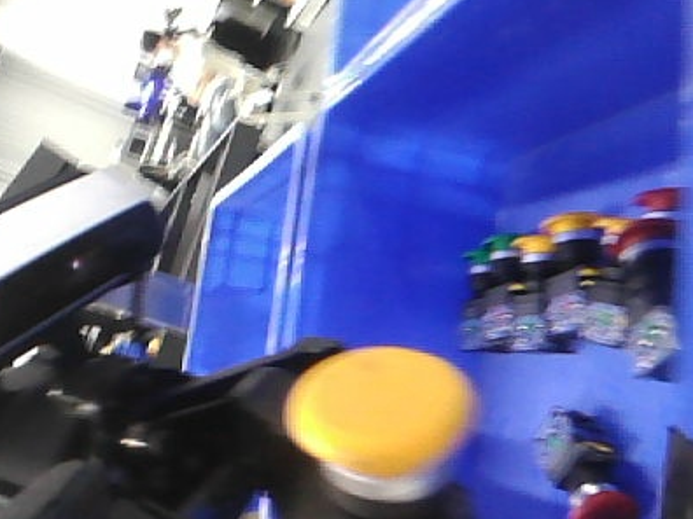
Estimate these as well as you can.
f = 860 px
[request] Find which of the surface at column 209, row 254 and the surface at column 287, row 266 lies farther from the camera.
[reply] surface at column 209, row 254
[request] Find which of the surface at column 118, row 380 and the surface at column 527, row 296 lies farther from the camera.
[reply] surface at column 527, row 296
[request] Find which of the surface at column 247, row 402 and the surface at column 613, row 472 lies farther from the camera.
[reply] surface at column 613, row 472
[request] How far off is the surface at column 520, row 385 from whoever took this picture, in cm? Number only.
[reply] 60.2
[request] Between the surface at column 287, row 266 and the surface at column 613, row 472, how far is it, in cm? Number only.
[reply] 28.3
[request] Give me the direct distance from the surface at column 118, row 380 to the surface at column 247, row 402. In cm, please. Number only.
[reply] 3.7
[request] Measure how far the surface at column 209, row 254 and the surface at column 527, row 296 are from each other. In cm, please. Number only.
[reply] 53.9
